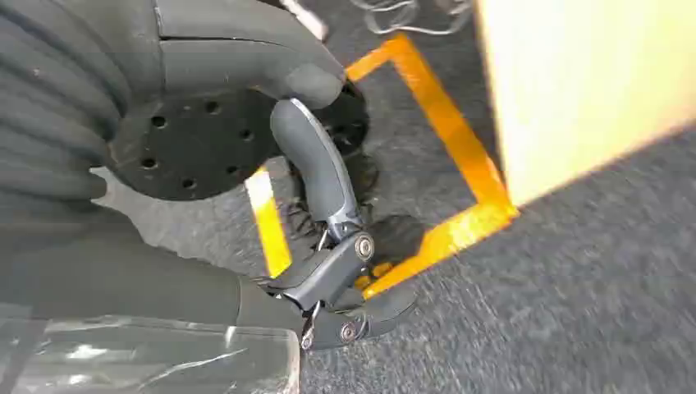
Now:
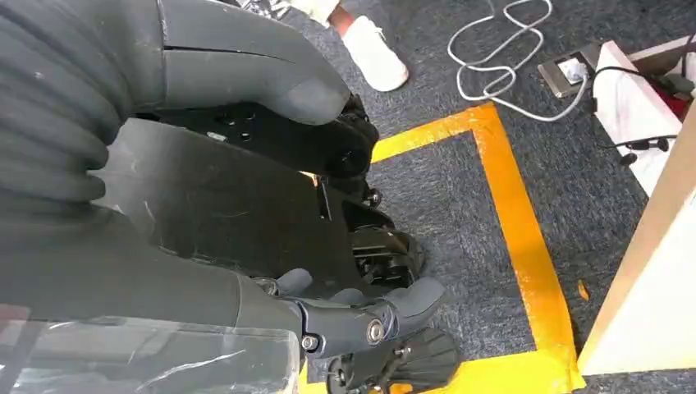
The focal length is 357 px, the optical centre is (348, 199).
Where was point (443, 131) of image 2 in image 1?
[368, 66]
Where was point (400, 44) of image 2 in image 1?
[316, 6]
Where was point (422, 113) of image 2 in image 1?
[348, 56]
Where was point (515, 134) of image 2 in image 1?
[424, 51]
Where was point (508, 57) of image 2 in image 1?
out of view
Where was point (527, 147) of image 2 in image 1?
[436, 59]
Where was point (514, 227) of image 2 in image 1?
[441, 121]
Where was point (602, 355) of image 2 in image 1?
[513, 155]
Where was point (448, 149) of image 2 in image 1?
[375, 79]
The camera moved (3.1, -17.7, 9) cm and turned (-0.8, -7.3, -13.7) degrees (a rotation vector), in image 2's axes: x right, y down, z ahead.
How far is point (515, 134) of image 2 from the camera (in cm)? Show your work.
Same point in image 1: (424, 51)
Lens distortion: small
Corrected for the turn = (424, 51) rotated by (0.8, 7.3, 13.7) degrees = (509, 68)
Parallax in y = 68 - 134 = -66 px
Pixels from centre = 68 - 199 = -131 px
Depth = (focal length × move down - pixels from centre × move ahead) / parallax = (357 × (-17.7) - (-131) × 9) / (-66) = (-6318.9 - (-1179)) / (-66) = -5139.9 / (-66) = 77.9 cm
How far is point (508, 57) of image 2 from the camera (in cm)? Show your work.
Same point in image 1: out of view, so can't triangulate
Estimated depth ≈ 88.0 cm
